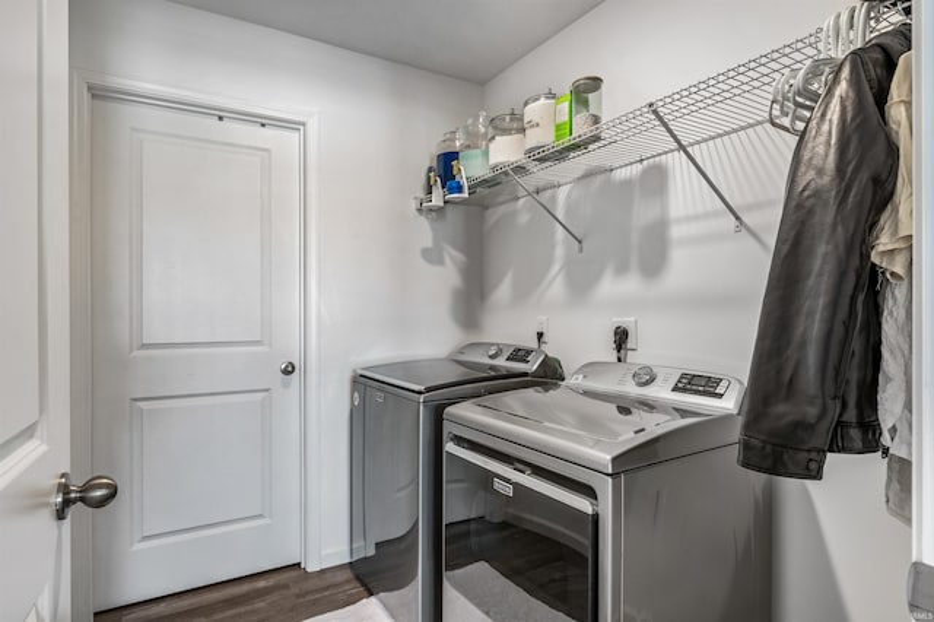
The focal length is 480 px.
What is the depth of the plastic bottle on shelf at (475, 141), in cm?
223.8
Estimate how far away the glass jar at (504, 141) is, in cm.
194.3
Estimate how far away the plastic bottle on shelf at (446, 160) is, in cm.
227.3
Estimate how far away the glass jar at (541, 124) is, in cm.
175.8
